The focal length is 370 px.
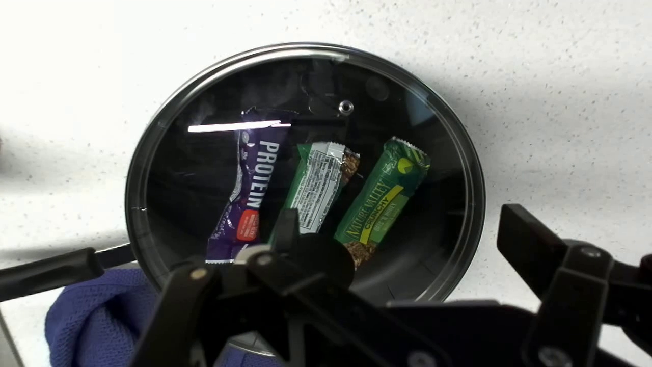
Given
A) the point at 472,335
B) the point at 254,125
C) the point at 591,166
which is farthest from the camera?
the point at 591,166

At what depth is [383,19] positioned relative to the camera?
0.968ft

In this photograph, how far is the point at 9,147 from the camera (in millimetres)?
320

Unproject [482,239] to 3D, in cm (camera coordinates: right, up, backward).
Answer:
(15.9, -6.2, -38.6)

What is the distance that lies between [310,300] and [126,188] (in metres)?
0.237

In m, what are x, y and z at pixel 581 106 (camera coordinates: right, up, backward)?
(0.225, 0.065, -0.333)

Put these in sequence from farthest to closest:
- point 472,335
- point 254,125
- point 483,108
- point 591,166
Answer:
point 591,166
point 483,108
point 254,125
point 472,335

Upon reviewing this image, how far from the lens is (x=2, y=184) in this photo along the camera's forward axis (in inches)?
13.10

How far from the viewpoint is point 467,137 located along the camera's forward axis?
270 millimetres

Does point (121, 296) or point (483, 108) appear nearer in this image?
point (483, 108)

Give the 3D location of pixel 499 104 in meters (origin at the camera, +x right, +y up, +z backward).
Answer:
(0.150, 0.066, -0.328)

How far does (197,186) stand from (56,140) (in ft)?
0.408

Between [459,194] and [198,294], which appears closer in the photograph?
[198,294]

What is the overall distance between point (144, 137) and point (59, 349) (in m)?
0.242

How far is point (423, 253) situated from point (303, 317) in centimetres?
29.4

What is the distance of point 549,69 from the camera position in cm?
31.8

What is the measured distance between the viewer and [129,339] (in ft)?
1.183

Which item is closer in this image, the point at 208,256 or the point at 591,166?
the point at 208,256

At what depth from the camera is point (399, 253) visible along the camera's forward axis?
0.375 m

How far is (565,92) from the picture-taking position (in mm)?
327

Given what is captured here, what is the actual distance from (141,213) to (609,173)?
0.427 m

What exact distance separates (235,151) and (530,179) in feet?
0.916

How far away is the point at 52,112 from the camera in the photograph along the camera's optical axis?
31.0 centimetres
